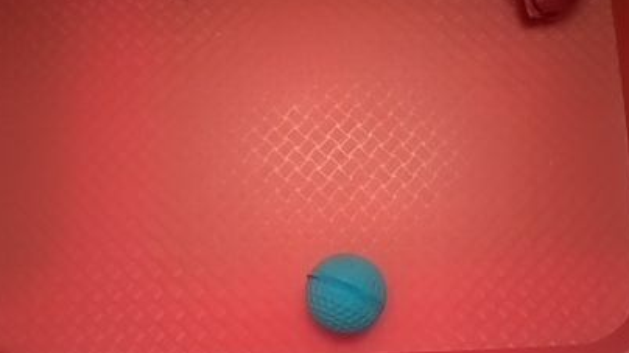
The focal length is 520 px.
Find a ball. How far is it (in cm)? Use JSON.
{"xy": [347, 291], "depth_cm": 27.1}
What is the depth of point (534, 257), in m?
0.293
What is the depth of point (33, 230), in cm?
29.9
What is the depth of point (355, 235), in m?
0.295
